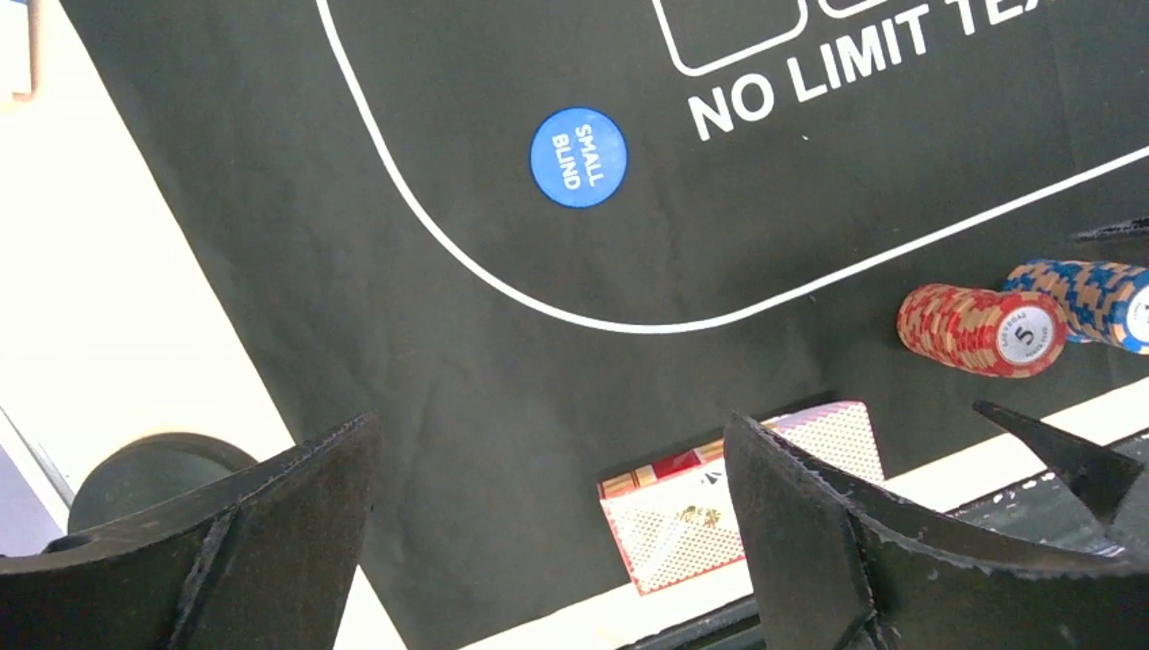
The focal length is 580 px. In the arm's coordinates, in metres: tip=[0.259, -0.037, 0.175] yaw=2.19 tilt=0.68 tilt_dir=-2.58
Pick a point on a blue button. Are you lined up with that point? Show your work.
Blue button: pixel (580, 145)
Going straight down, the gripper lands at: (552, 324)
Error right in the picture ≈ 0.015 m
Error up in the picture ≈ 0.091 m
Picture right, in the arm's axes = (cos(yaw), sin(yaw)) = (cos(2.19), sin(2.19)) = (-0.580, 0.814)
Picture up, in the arm's axes = (-sin(yaw), cos(yaw)) = (-0.814, -0.580)
Move = error right × picture right + error up × picture up = 0.015 × (-0.580, 0.814) + 0.091 × (-0.814, -0.580) = (-0.083, -0.041) m
Goal = tip + move = (0.259, -0.037) + (-0.083, -0.041) = (0.176, -0.078) m
Distance to move = √((-0.083)² + (-0.041)²) = 0.093 m
Lined up (within 0.02 m)? 0.093 ≥ 0.02, so no
